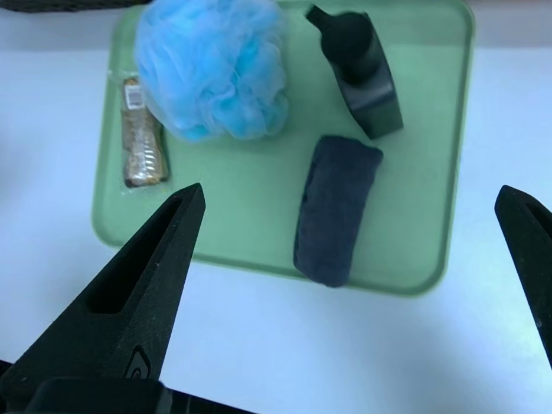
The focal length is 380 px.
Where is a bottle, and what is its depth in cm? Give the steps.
Location: (350, 43)
Endpoints: (335, 77), (384, 54)
Size in pixels = √((384 − 335)² + (77 − 54)²) = 54 px
True size ≈ 3.4 cm
Distance = focal length × true size / size in pixels = 380 × 3.4 / 54 = 23.9 cm
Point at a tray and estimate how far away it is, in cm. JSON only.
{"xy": [250, 173], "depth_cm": 38.7}
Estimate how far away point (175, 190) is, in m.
0.410
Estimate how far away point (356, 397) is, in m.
0.352
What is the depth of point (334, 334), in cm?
36.0
